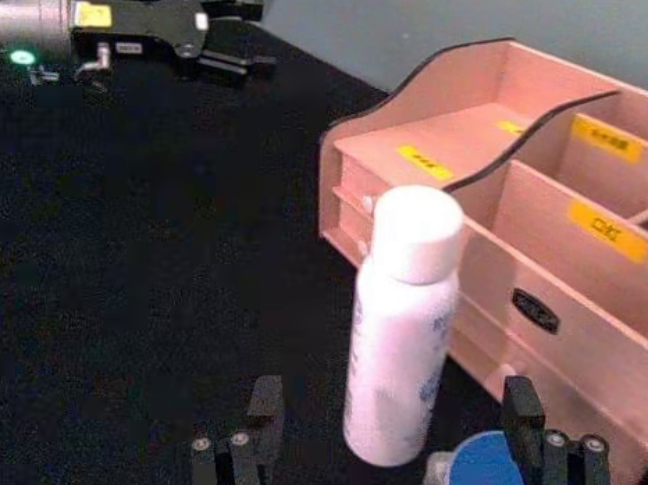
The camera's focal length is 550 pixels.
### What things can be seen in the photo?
White bottle, wooden organizer, black gripper fingers, part of another robot arm, a partly hidden blue round object, dark tabletop

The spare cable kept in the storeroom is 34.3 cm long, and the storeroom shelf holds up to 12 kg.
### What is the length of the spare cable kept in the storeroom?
The spare cable is 34.3 cm long.

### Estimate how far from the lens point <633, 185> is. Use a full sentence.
Point <633, 185> has a depth from the camera of 32.8 cm.

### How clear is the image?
The image is somewhat grainy and soft, so small lettering is hard to read.

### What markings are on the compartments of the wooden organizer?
Yellow-orange labels with dark writing

